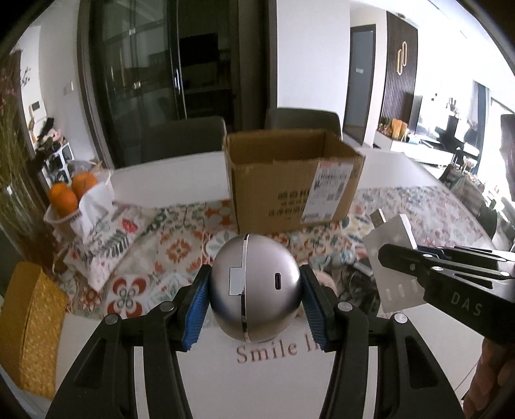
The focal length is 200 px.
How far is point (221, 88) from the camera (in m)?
2.633
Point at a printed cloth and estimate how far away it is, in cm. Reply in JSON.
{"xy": [183, 238], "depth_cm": 37.8}
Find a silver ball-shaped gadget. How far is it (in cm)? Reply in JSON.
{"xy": [254, 284], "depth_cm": 9.5}
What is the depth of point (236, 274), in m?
0.098
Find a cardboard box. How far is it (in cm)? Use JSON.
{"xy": [292, 179], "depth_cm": 30.3}
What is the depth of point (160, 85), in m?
1.148
